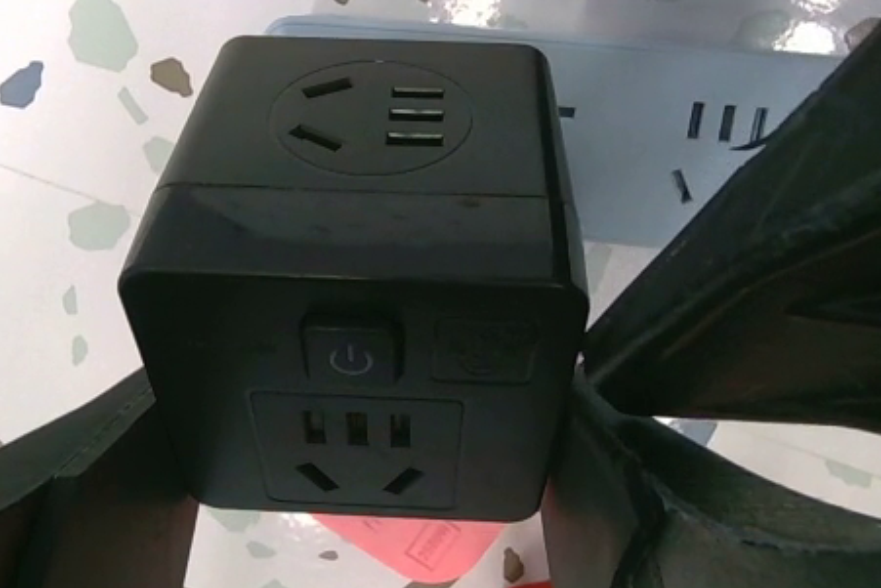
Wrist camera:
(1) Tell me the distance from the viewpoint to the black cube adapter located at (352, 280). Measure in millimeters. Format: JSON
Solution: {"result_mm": 87}
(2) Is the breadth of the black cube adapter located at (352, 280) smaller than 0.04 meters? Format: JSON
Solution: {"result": false}
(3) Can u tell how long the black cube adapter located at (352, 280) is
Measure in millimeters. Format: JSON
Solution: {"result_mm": 75}
